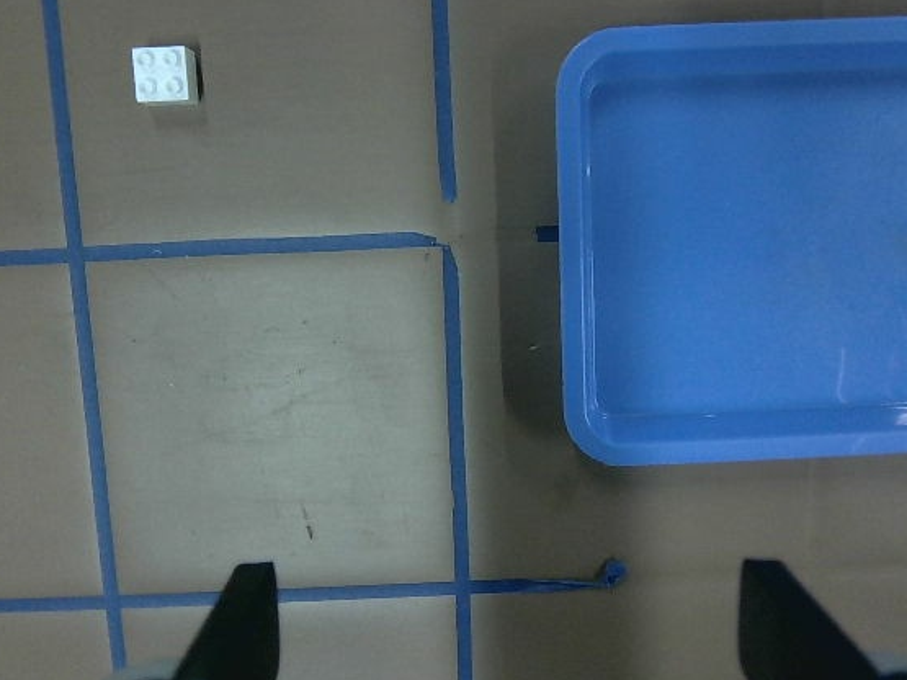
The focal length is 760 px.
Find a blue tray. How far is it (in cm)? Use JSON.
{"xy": [767, 175], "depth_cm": 48.2}
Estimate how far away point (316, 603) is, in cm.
52.1
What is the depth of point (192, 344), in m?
0.50
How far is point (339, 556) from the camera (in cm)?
51.7
